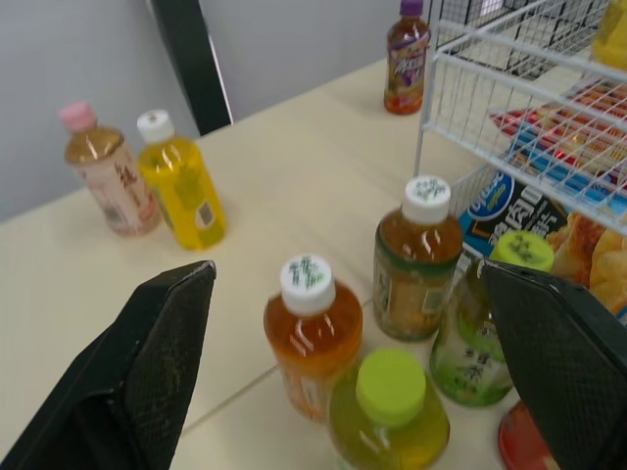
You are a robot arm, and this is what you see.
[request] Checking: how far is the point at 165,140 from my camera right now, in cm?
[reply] The point at 165,140 sits about 35.3 cm away.
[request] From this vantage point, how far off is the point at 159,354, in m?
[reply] About 0.067 m from the camera.
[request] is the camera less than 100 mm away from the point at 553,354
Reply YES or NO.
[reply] YES
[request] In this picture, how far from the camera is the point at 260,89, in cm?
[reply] Close to 81.5 cm.
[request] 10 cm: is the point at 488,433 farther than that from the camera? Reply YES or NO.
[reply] YES
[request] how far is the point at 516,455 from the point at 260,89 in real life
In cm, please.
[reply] My estimate is 76.7 cm.
